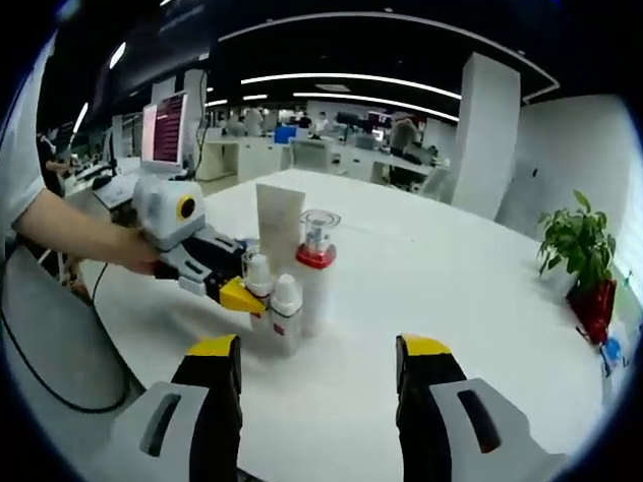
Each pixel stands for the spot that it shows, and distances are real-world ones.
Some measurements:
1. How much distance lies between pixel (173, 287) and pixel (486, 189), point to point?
About 121.3 in
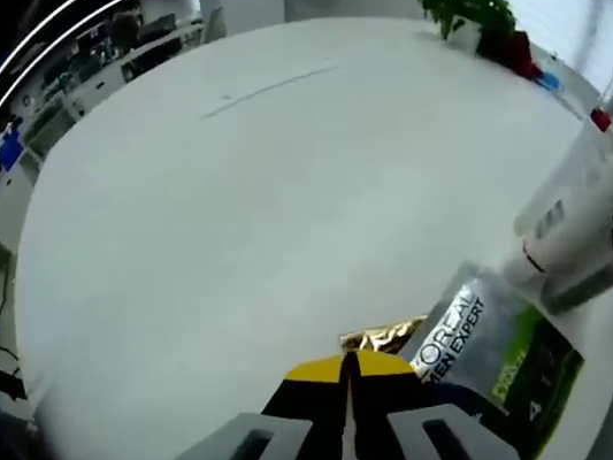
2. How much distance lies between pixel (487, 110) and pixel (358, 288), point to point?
About 13.9 in
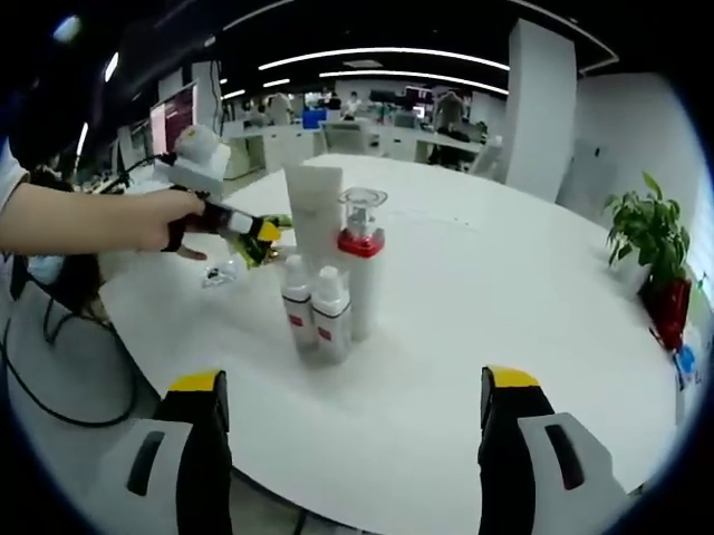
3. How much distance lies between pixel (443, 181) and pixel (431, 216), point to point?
About 14.5 in
